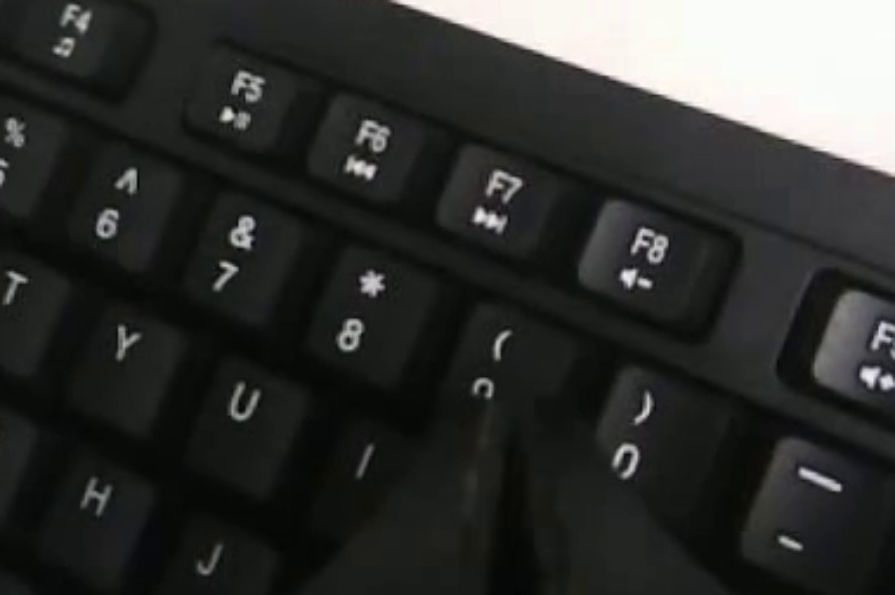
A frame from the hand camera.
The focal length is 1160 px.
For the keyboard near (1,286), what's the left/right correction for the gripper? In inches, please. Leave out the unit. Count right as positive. -2.7
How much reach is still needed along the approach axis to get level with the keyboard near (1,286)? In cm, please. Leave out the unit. 4.7
